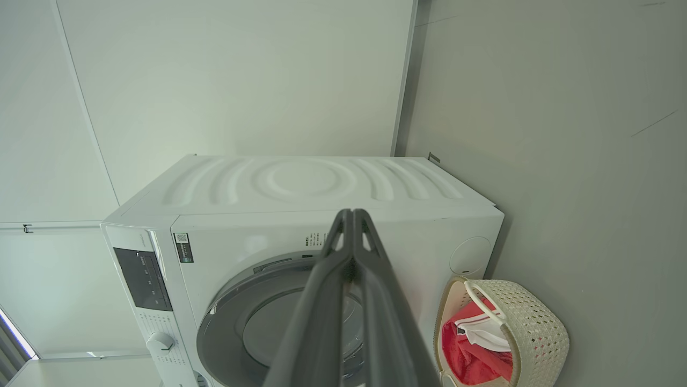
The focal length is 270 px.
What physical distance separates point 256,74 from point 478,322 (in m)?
0.975

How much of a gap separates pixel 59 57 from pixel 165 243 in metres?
0.795

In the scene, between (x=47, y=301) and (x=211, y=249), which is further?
(x=47, y=301)

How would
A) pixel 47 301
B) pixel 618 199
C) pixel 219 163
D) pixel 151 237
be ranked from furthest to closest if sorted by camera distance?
pixel 47 301 → pixel 219 163 → pixel 151 237 → pixel 618 199

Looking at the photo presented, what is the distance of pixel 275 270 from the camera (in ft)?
1.721

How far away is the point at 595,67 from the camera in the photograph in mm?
400

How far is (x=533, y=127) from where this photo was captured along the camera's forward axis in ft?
1.737

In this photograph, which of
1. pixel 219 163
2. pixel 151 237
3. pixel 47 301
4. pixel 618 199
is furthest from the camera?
pixel 47 301

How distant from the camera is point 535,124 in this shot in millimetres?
524

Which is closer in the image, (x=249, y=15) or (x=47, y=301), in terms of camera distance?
(x=249, y=15)

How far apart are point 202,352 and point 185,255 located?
0.215m

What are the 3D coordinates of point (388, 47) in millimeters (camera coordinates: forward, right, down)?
(939, 174, -612)

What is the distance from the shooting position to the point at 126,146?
0.904 metres

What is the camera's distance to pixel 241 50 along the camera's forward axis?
2.802 feet

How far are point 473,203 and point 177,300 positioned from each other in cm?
68.5

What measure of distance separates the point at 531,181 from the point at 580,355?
0.333 metres

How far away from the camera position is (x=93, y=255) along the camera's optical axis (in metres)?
1.027

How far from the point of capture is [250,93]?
3.021 ft

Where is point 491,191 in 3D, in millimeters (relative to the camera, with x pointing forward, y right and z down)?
(665, 386, -62)

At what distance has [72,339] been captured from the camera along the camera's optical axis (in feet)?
3.866

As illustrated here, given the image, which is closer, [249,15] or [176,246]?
[176,246]

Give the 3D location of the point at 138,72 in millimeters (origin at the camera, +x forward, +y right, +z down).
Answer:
(820, -649, -462)

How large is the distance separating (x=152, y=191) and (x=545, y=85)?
2.826ft
